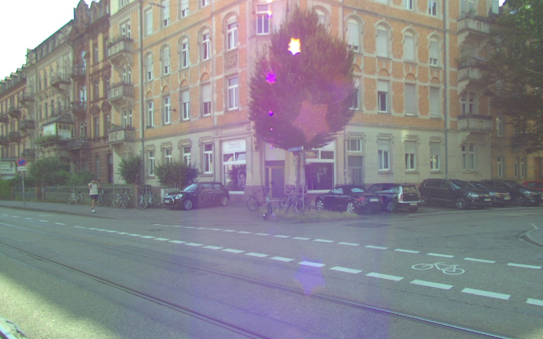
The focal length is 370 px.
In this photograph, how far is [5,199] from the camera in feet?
124

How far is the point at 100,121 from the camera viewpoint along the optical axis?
37.2 m

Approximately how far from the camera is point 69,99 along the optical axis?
42046 millimetres

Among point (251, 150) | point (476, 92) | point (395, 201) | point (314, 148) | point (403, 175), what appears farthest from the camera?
point (476, 92)

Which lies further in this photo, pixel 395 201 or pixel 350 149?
pixel 350 149

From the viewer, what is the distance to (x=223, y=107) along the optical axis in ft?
81.4

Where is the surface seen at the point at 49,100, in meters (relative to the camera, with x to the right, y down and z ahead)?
(-27.73, -8.40, 46.73)

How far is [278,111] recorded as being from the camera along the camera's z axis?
16009 millimetres

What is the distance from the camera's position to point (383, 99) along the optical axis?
1123 inches

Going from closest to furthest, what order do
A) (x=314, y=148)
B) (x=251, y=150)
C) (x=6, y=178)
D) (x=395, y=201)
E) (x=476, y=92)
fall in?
(x=314, y=148)
(x=395, y=201)
(x=251, y=150)
(x=476, y=92)
(x=6, y=178)

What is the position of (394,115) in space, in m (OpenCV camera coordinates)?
(8.74, -3.70, 26.64)

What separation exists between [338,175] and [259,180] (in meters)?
5.19

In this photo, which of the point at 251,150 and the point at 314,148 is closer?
the point at 314,148

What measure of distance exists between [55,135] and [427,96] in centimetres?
3679

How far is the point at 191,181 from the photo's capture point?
23.6 meters

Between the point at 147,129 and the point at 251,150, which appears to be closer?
the point at 251,150

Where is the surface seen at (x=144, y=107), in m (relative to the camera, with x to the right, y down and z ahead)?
(-10.76, -5.07, 31.75)

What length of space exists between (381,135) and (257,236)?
58.9ft

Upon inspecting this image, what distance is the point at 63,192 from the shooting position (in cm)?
2865

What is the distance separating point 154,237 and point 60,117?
37.1m

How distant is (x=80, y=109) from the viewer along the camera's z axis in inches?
1539

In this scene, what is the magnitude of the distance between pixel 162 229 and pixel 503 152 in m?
30.6

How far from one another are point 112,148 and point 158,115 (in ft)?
22.3
